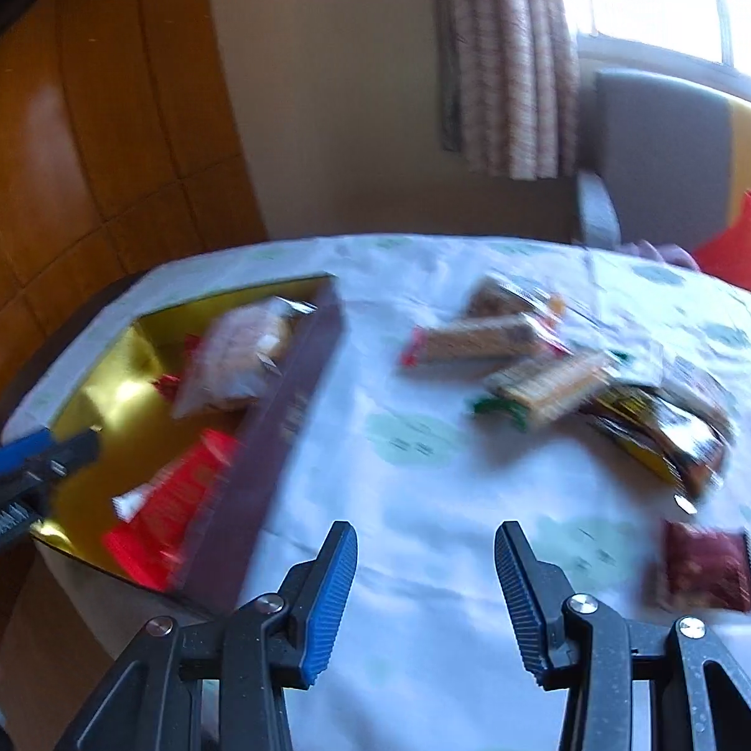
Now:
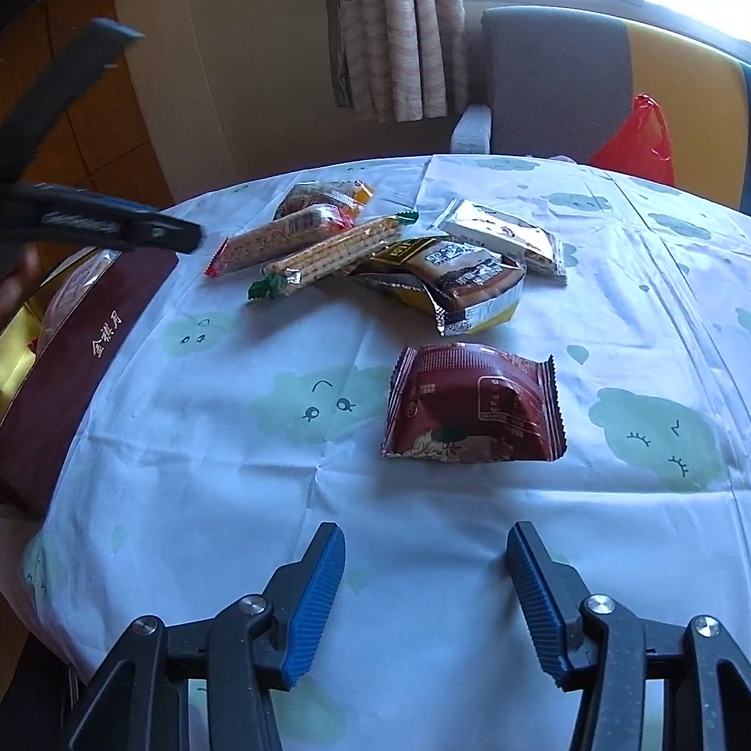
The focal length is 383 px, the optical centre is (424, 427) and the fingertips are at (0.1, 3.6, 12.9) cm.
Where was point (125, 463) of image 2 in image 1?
[371, 589]
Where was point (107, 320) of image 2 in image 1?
[294, 399]
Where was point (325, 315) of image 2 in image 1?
[560, 452]
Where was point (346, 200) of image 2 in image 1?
[546, 310]
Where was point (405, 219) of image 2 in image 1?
[618, 358]
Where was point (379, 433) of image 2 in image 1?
[635, 586]
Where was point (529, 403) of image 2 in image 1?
[740, 573]
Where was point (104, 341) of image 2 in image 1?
[292, 423]
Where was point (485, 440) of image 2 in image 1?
[709, 597]
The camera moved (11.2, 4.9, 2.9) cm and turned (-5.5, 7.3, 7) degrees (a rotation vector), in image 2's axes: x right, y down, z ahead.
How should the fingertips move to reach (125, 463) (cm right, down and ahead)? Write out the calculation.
In image 1: (371, 589)
Lens distortion: too large to triangulate
Estimated depth ≈ 15.4 cm
Right of the camera ≈ -15.6 cm
Down from the camera ≈ 1.9 cm
From the fingertips = (right, down, depth) - fingertips = (-15.6, 1.9, 15.4) - (0.1, 3.6, 12.9) = (-15.7, -1.7, 2.5) cm
Between the fingers? no
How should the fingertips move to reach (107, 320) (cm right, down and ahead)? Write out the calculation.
In image 1: (294, 399)
Lens distortion: too large to triangulate
Estimated depth ≈ 19.6 cm
Right of the camera ≈ -22.8 cm
Down from the camera ≈ -7.7 cm
From the fingertips = (right, down, depth) - fingertips = (-22.8, -7.7, 19.6) - (0.1, 3.6, 12.9) = (-22.9, -11.3, 6.7) cm
Between the fingers? no
